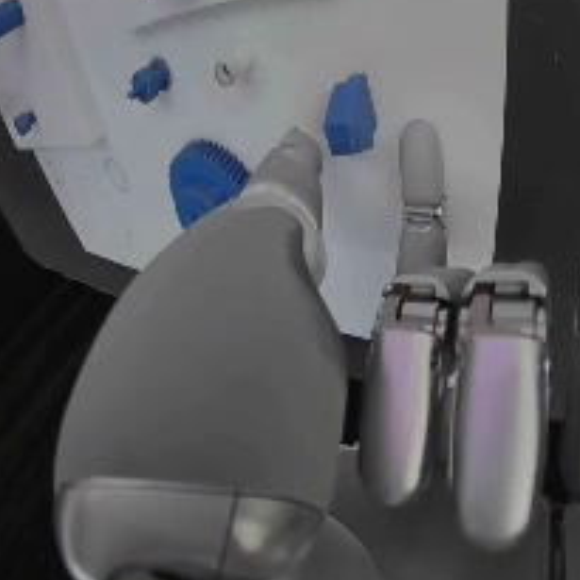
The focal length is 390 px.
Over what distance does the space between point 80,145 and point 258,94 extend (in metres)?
0.15

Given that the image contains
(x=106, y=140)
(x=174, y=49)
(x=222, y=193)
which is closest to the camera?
(x=174, y=49)

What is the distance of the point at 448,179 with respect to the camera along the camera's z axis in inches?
5.35

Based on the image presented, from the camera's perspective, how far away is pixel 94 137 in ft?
0.73

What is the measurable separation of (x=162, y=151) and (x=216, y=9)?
0.290ft

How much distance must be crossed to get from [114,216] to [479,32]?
0.903ft

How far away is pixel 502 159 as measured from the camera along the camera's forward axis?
0.397 ft

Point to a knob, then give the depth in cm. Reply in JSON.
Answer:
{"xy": [213, 176], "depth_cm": 18.5}

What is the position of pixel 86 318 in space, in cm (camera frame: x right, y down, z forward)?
(-65.2, 8.4, 116.2)

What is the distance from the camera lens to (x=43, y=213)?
37.5 cm

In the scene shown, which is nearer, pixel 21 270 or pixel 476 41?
pixel 476 41

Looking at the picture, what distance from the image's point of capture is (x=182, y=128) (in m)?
0.19

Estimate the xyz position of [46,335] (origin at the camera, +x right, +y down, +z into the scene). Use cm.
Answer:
(-77.6, 13.1, 111.7)

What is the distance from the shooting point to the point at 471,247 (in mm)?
150

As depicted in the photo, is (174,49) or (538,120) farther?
(174,49)

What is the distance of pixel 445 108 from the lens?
0.392ft

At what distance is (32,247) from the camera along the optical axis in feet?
1.54

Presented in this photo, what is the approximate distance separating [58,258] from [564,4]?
508 mm
